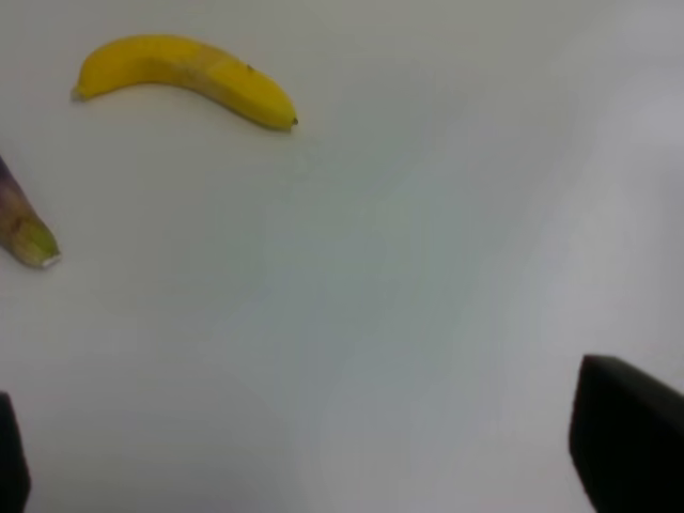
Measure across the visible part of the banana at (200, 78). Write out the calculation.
Actual size ~ 15.2 cm
Edges: (84, 61), (284, 91)
Size in pixels = sqrt((284 - 84)**2 + (91 - 61)**2) = 202 px
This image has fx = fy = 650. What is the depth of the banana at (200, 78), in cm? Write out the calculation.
Depth = focal length * actual size / size in pixels = 650 * 15.2 / 202 = 48.9 cm
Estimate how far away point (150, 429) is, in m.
0.376
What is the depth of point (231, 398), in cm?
38.6
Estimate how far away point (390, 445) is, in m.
0.372
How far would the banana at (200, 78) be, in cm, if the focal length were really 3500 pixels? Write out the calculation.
Depth = focal length * actual size / size in pixels = 3500 * 15.2 / 202 = 263.4 cm
